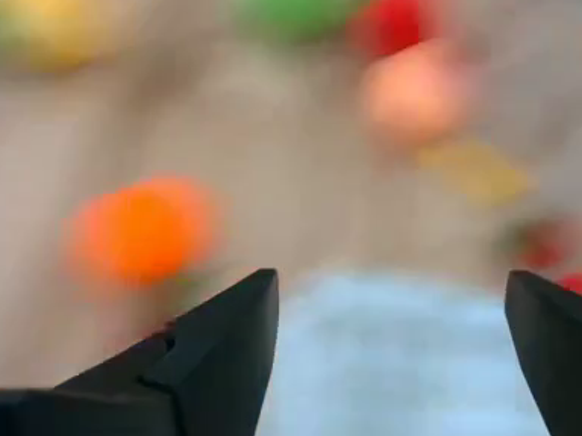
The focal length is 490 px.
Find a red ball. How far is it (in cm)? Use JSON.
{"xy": [397, 17], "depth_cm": 33.7}
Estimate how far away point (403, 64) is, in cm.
33.4
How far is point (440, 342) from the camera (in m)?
0.23
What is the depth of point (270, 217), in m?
0.28
